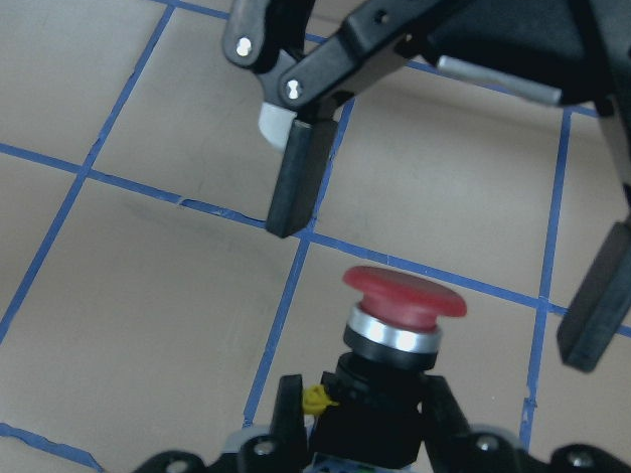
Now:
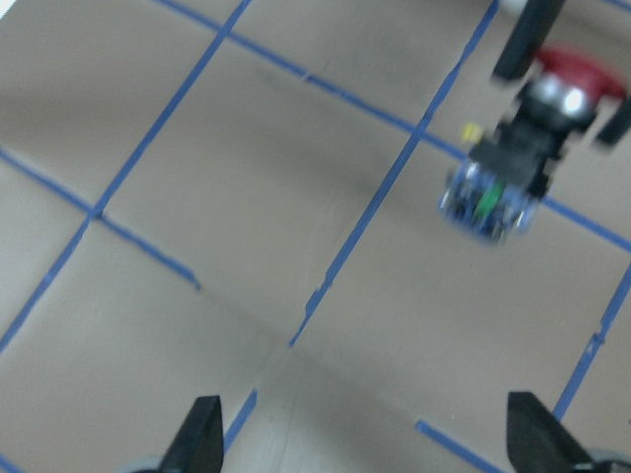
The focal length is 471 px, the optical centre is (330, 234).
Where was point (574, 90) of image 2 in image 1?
moved
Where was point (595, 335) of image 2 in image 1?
[526, 400]
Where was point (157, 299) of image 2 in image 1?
out of view
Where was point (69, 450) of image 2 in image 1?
out of view
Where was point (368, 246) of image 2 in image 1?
[282, 366]
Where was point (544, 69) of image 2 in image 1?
moved
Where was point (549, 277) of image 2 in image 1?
[468, 352]
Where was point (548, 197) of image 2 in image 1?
[446, 272]
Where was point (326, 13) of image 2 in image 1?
[190, 135]
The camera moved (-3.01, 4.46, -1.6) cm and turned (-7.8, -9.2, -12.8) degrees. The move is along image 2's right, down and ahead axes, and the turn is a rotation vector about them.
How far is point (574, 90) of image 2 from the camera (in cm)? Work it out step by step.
Match in image 1: it moved, so can't triangulate
Depth by eye ≈ 22.6 cm
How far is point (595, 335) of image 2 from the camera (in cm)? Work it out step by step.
Match in image 1: (526, 400)
Lens distortion: small
Corrected for the turn = (526, 400) rotated by (7.8, 9.2, 12.8) degrees = (572, 389)
Shift in y = 389 - 335 = 54 px
Pixels from centre = 389 - 234 = 155 px
Depth = (focal length · move down - pixels from centre · move ahead) / shift = (471 · 4.46 - 155 · (-1.6)) / 54 = (2100.66 - (-248)) / 54 = 2348.66 / 54 = 43.5 cm
